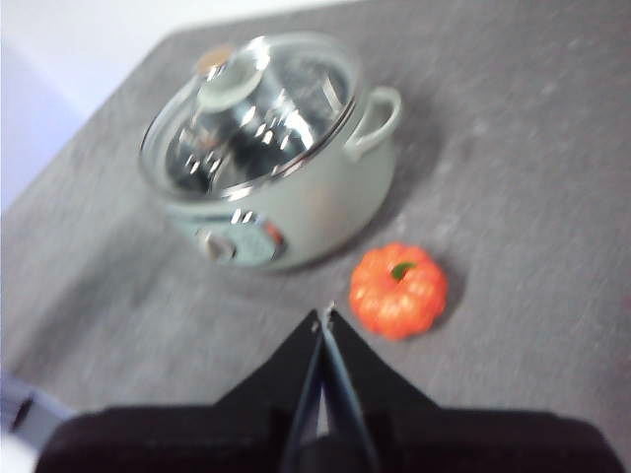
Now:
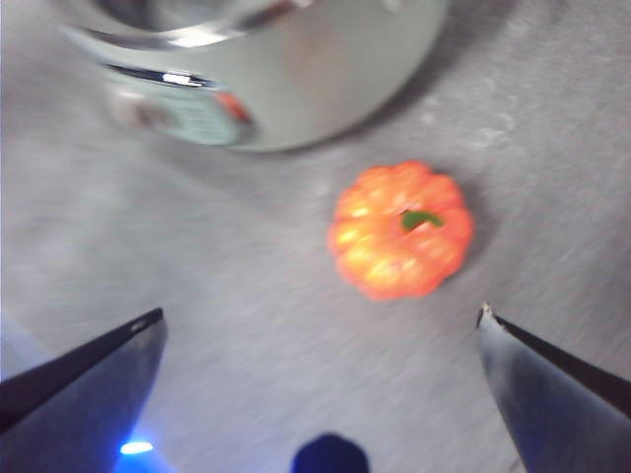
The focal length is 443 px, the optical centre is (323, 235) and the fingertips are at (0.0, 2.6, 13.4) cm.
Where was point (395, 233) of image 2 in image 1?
[391, 283]
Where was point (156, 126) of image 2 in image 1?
[225, 255]
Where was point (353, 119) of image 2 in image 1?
[350, 232]
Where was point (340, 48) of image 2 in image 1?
[332, 186]
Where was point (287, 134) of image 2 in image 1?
[307, 247]
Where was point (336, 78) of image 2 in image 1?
[333, 204]
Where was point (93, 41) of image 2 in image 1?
[185, 207]
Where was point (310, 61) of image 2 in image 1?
[315, 195]
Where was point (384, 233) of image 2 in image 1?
[383, 285]
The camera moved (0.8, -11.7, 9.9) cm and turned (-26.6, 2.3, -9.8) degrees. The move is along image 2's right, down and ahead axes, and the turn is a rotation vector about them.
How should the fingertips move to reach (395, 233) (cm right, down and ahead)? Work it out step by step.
Match in image 1: (391, 283)
Lens distortion: small
Without the rotation = (391, 283) rotated by (26.6, -2.3, 9.8) degrees = (385, 82)
Disparity in y = 82 - 233 = -151 px
Pixels from centre = 82 - 235 = -153 px
Depth = (focal length * move down - pixels from centre * move ahead) / disparity = (443 * (-11.7) - (-153) * 9.9) / (-151) = (-5183.1 - (-1514.7)) / (-151) = -3668.4 / (-151) = 24.3 cm
Right of the camera = (x - centre x) * depth / focal length = (395 - 323) * 24.3 / 443 = 3.9 cm
Down from the camera = (y - centre y) * depth / focal length = (233 - 235) * 24.3 / 443 = -0.1 cm
Offset = (right, down, depth) - fingertips = (3.9, -0.1, 24.3) - (0.0, 2.6, 13.4) = (3.9, -2.7, 10.9) cm
If I closed now, would that point be between the fingertips? no
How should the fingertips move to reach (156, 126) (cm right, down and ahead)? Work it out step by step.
Match in image 1: (225, 255)
Lens distortion: small
Without the rotation = (225, 255) rotated by (26.6, -2.3, 9.8) degrees = (212, 16)
Disparity in y = 16 - 126 = -110 px
Pixels from centre = 16 - 235 = -219 px
Depth = (focal length * move down - pixels from centre * move ahead) / disparity = (443 * (-11.7) - (-219) * 9.9) / (-110) = (-5183.1 - (-2168.1)) / (-110) = -3015 / (-110) = 27.4 cm
Right of the camera = (x - centre x) * depth / focal length = (156 - 323) * 27.4 / 443 = -10.3 cm
Down from the camera = (y - centre y) * depth / focal length = (126 - 235) * 27.4 / 443 = -6.7 cm
Offset = (right, down, depth) - fingertips = (-10.3, -6.7, 27.4) - (0.0, 2.6, 13.4) = (-10.3, -9.3, 14.0) cm
If I closed now, would that point be between the fingertips? no
